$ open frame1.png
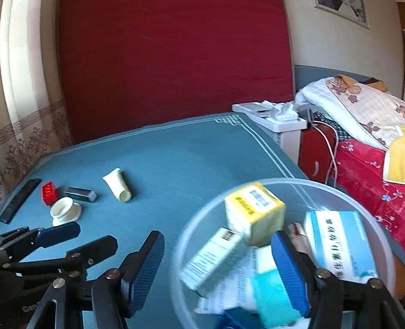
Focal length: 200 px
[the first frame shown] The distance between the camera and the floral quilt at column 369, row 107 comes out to 38 inches.
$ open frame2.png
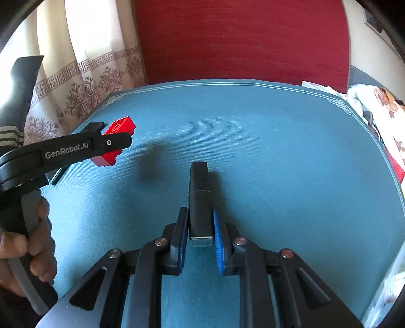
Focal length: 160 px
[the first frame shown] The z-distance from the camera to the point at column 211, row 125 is 22 inches.
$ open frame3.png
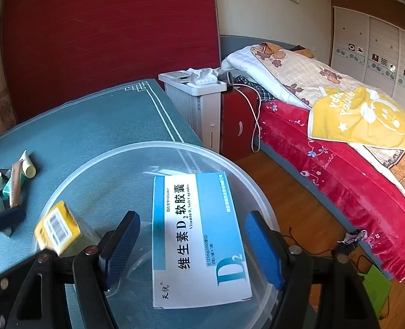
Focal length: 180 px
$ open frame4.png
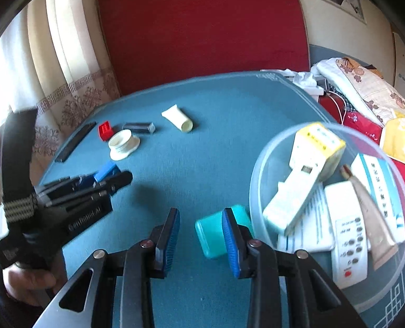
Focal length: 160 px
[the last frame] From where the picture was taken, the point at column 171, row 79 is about 44 inches away.
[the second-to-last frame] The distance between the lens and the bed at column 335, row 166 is 33 inches.
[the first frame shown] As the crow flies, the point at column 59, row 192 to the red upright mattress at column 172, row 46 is 45 inches.
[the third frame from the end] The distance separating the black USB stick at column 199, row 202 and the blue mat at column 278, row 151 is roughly 5 inches.
